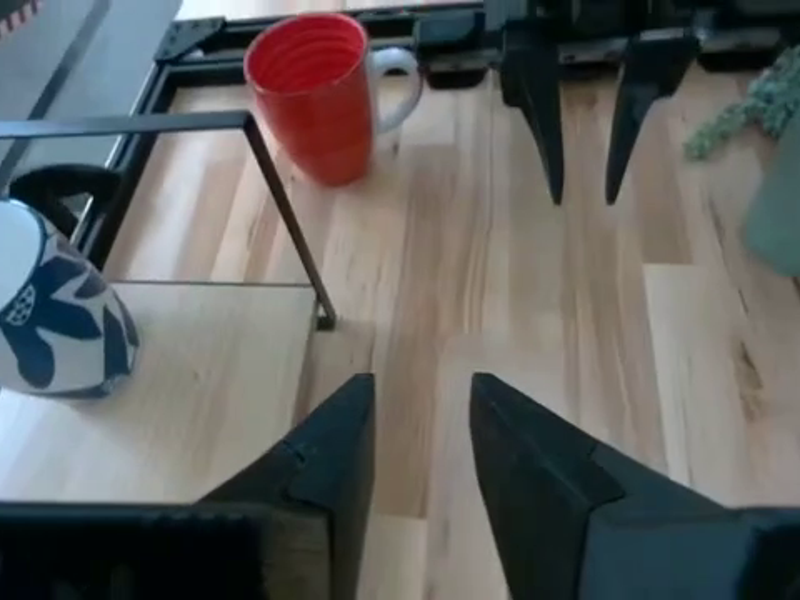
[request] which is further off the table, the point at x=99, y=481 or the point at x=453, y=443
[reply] the point at x=99, y=481
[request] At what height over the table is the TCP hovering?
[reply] 0.221 metres
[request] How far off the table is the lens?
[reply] 0.326 metres
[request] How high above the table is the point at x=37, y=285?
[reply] 0.145 metres
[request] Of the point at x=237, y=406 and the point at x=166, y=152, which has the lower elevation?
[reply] the point at x=166, y=152
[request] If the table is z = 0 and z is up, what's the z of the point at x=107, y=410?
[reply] 0.045 metres
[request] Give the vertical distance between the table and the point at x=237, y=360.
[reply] 0.044 metres
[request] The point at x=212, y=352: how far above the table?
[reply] 0.045 metres
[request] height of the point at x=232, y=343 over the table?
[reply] 0.044 metres
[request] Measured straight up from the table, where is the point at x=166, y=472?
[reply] 0.045 metres
